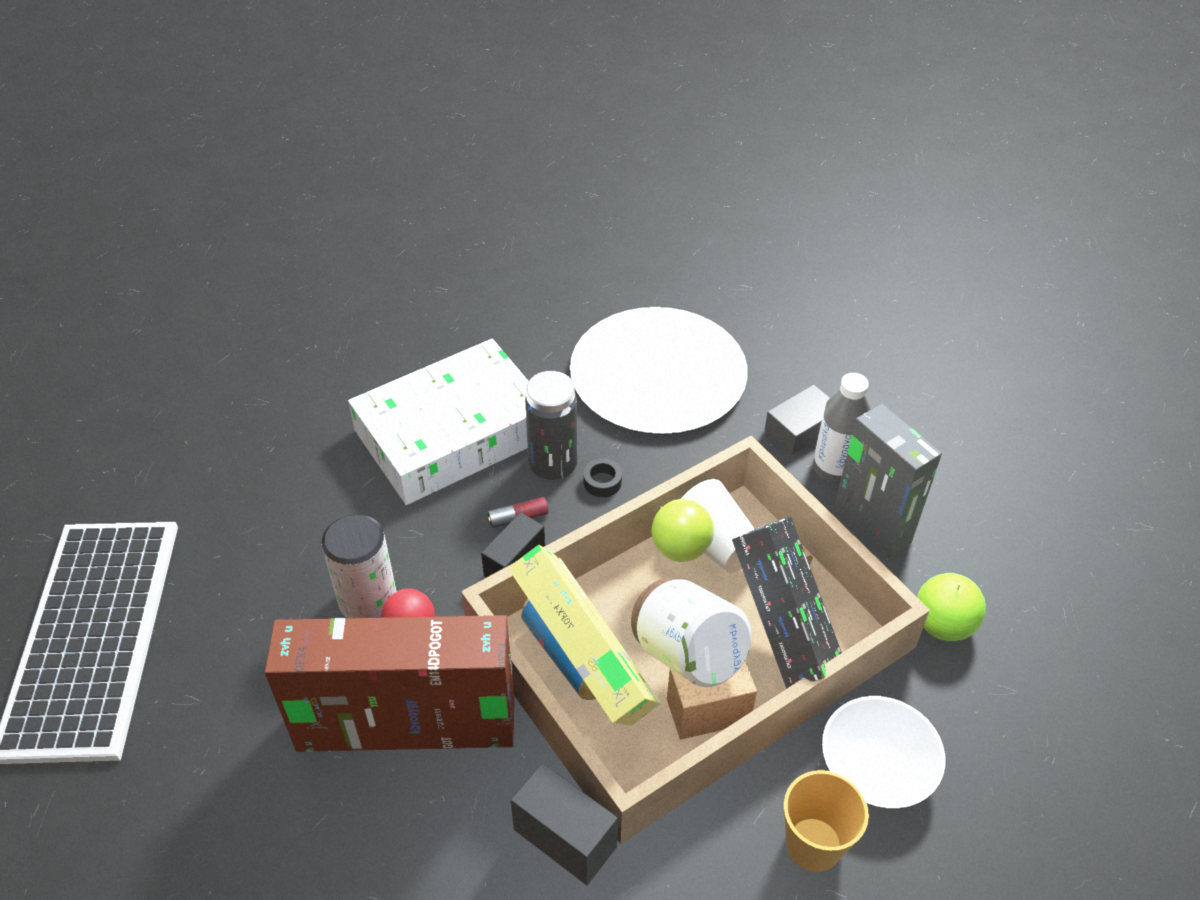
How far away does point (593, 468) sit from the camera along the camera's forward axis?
1.47m

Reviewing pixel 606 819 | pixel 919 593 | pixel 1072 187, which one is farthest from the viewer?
pixel 1072 187

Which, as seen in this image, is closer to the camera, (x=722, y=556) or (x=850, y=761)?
(x=850, y=761)

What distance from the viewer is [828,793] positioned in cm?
115.5

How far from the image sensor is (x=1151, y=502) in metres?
1.46

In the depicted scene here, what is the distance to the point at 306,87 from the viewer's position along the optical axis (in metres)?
2.05

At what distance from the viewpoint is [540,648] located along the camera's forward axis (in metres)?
1.31

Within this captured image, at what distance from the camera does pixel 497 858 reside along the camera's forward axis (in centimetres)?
116.3

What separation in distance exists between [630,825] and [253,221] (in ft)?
3.66

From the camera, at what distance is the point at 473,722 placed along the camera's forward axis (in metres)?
1.20

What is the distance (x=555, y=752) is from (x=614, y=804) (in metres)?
0.12

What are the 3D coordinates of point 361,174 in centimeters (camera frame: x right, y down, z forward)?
(-37.8, -43.7, 188.8)

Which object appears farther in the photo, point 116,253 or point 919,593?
point 116,253

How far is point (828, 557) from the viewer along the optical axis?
4.501 feet

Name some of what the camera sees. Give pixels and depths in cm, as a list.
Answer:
- block (564, 823): 111.4 cm

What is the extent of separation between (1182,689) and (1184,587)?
14.1 cm

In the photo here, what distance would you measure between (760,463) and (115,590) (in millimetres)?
755

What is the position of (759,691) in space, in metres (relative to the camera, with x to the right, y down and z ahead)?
(0.172, 0.260, 1.282)
